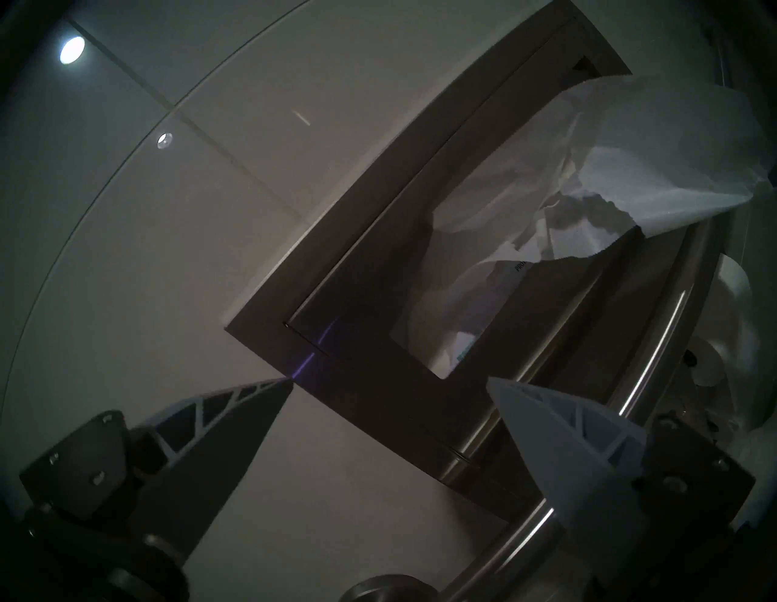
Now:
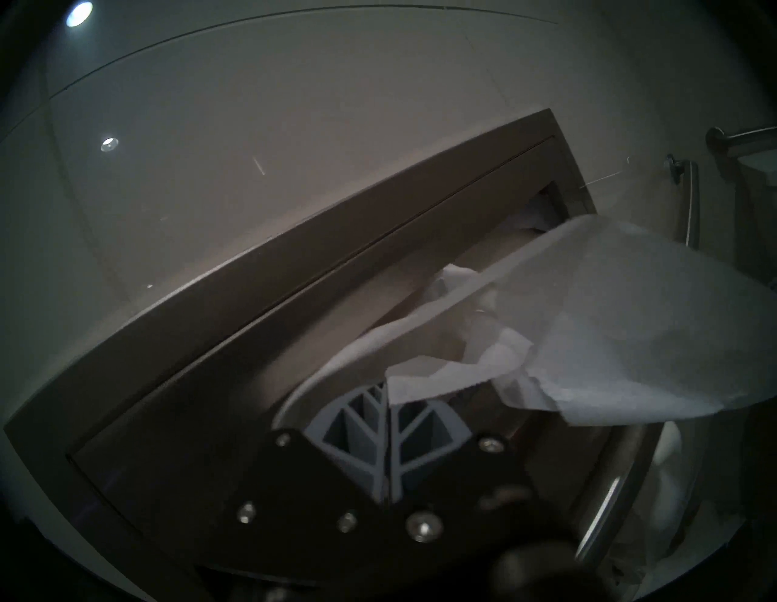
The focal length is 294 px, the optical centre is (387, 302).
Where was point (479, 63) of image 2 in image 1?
out of view
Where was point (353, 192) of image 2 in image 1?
[419, 110]
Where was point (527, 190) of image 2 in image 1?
[561, 69]
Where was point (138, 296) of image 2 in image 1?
[306, 216]
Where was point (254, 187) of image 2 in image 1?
[353, 128]
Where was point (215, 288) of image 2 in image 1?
[351, 199]
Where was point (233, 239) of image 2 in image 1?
[351, 166]
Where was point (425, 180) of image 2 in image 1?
[470, 84]
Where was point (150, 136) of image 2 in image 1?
[274, 113]
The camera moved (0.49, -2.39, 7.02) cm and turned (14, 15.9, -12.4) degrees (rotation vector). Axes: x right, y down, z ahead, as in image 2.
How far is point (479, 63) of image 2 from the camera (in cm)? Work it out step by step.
Same point in image 1: out of view, so can't triangulate
Depth by eye ≈ 22.1 cm
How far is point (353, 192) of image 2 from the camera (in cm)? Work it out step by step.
Same point in image 1: (419, 110)
Lens distortion: too large to triangulate
Depth by eye ≈ 15.3 cm
